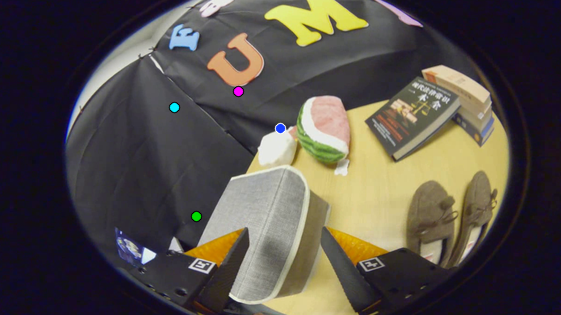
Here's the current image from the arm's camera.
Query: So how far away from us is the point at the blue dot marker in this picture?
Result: 87 cm from the camera.
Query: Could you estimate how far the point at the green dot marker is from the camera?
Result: Roughly 87 cm from the viewpoint.
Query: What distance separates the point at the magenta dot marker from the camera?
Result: Its depth is about 74 cm.
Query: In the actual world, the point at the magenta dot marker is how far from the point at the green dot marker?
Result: ~98 cm
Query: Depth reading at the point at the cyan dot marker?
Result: It's 77 cm away.
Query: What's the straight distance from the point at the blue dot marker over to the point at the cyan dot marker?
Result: 77 cm
